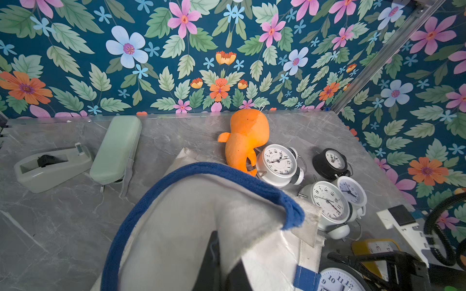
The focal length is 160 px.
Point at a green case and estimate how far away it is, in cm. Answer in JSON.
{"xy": [116, 149], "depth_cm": 38.3}
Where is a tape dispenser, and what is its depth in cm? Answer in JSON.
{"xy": [50, 165], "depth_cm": 33.4}
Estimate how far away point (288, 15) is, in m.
0.422
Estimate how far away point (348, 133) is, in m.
0.667
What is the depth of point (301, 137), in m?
0.616
